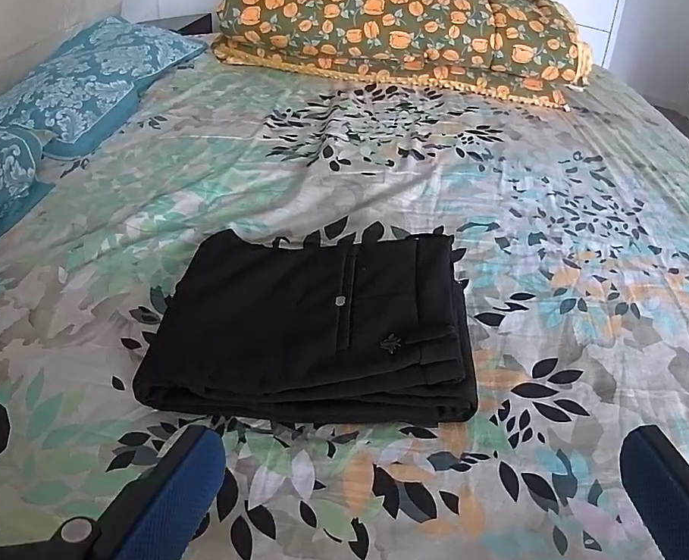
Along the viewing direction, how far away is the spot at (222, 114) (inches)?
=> Approximately 37.7 in.
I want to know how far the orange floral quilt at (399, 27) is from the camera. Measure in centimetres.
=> Its depth is about 95.1 cm.
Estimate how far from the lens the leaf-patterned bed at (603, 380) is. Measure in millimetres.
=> Its depth is about 415 mm.
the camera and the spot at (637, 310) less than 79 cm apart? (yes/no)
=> Yes
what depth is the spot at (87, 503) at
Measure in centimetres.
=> It's roughly 32.7 cm from the lens.
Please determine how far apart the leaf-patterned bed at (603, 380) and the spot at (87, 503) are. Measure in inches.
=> Straight line: 19.9 in.
